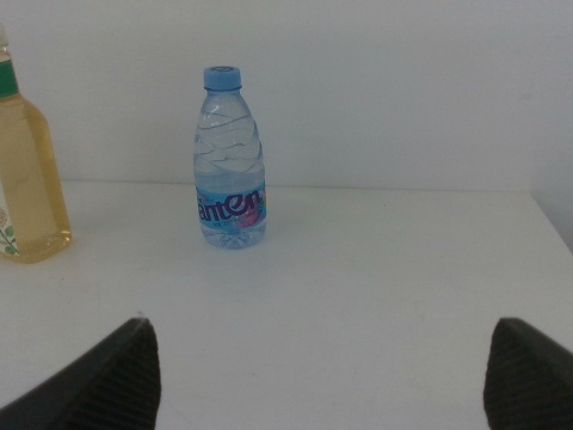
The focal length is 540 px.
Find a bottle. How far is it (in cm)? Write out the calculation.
Pixel: (229, 172)
Endpoints: (217, 67), (238, 248)
Size in the image = sqrt((238 - 217)^2 + (248 - 67)^2) = 182 px
Physical size ≈ 16.6 cm
Distance = focal length * physical size / size in the image = 540 * 16.6 / 182 = 49.3 cm
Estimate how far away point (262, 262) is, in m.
0.496
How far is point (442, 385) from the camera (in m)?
0.356
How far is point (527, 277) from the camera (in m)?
0.472
